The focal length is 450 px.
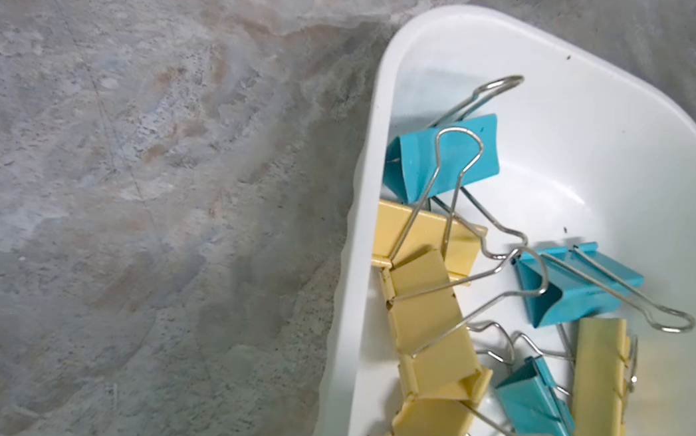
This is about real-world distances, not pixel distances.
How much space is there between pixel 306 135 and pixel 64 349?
111 mm

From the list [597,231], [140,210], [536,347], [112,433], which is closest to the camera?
[112,433]

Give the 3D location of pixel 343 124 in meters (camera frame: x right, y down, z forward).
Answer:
(-0.001, -0.039, 0.204)

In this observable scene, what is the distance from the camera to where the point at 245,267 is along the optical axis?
169 mm

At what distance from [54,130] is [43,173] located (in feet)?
0.051

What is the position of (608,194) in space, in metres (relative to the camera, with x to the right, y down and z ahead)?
(0.134, -0.011, 0.217)

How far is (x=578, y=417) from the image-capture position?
181 mm

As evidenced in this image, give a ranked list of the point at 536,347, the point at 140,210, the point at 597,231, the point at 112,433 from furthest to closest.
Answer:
1. the point at 597,231
2. the point at 536,347
3. the point at 140,210
4. the point at 112,433

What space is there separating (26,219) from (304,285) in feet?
0.299

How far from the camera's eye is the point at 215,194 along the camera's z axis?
17.6cm

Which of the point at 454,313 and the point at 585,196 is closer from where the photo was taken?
the point at 454,313

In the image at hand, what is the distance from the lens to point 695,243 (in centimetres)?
18.4

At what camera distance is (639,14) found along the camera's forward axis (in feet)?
1.033

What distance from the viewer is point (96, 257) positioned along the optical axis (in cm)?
15.7

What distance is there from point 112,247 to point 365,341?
0.093 meters

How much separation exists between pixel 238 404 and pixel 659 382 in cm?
17.6

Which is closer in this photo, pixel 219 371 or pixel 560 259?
pixel 219 371

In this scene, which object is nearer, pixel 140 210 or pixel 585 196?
pixel 140 210

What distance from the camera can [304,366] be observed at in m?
0.162

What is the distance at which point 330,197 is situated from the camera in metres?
0.189

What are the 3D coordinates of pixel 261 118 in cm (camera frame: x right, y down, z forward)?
(-3.5, -3.8, 19.3)

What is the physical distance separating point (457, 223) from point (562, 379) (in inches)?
3.23

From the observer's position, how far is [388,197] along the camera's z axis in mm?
190
